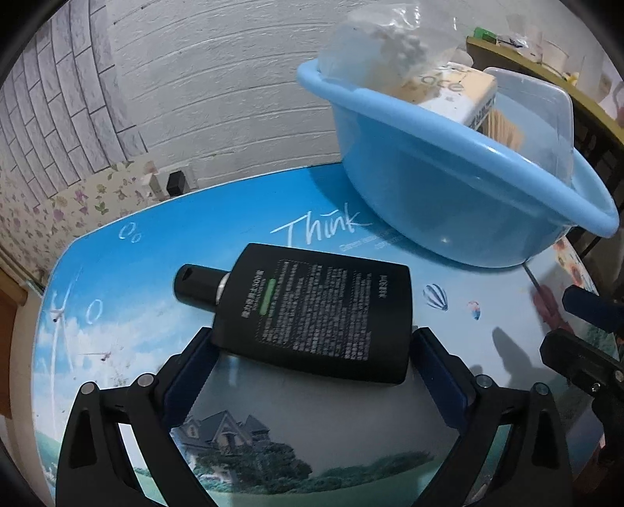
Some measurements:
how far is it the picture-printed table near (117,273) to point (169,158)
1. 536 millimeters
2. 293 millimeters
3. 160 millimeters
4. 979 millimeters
1
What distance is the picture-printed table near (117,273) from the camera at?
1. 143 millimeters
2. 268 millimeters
1
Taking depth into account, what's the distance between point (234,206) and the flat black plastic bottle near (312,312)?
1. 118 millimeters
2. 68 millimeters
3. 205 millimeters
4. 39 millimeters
1
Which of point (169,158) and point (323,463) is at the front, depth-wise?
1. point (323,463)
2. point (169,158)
1
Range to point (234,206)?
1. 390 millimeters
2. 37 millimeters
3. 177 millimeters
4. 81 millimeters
3
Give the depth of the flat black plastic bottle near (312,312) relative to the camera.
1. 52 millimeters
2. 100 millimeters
2
